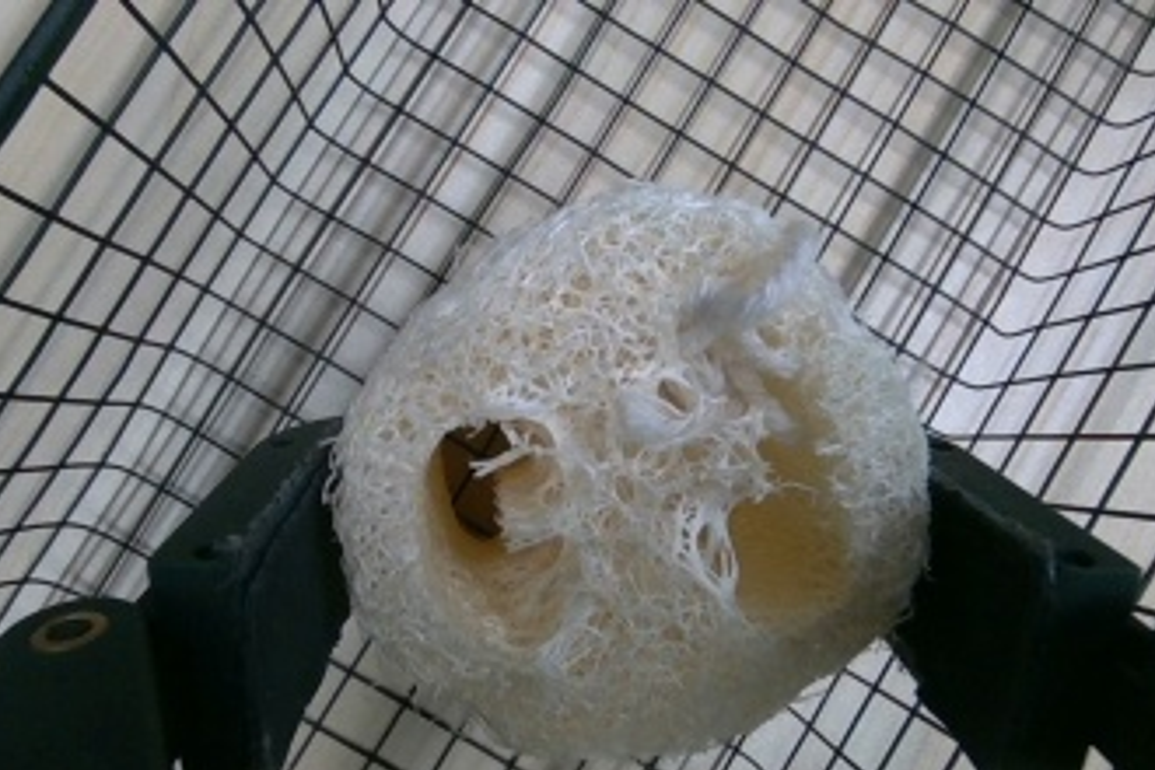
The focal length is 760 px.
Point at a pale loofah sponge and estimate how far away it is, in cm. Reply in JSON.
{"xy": [687, 568], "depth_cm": 7.2}
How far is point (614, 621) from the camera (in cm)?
7.3
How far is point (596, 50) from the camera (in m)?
0.159
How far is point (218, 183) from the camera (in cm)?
15.3
